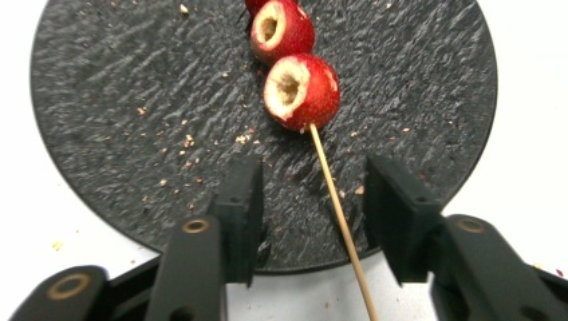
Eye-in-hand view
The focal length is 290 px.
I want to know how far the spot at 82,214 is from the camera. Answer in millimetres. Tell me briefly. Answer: Roughly 127 mm from the viewpoint.
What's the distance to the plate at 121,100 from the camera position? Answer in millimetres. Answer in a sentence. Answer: The camera is 128 mm from the plate at 121,100.
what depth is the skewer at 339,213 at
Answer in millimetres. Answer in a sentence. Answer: The camera is 108 mm from the skewer at 339,213.
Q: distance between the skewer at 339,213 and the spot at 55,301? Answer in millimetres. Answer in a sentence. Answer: I'd say 84 mm.
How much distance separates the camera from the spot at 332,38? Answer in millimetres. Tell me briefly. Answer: 150 mm.
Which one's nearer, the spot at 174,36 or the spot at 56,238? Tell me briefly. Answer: The spot at 56,238, by the look of it.
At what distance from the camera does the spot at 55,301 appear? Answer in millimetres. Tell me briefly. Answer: 49 mm, roughly.
